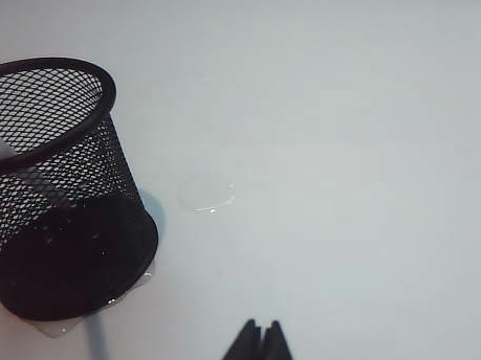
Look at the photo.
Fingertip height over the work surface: 11.6 centimetres.
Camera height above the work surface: 20.5 centimetres.
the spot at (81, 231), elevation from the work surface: 4.3 centimetres.
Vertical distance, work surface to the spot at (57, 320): 0.0 centimetres.
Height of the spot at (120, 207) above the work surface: 4.2 centimetres.
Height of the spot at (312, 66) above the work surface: 0.0 centimetres.
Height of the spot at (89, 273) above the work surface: 2.0 centimetres.
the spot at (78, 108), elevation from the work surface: 8.0 centimetres.
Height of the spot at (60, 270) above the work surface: 2.7 centimetres.
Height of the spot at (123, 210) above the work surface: 3.9 centimetres.
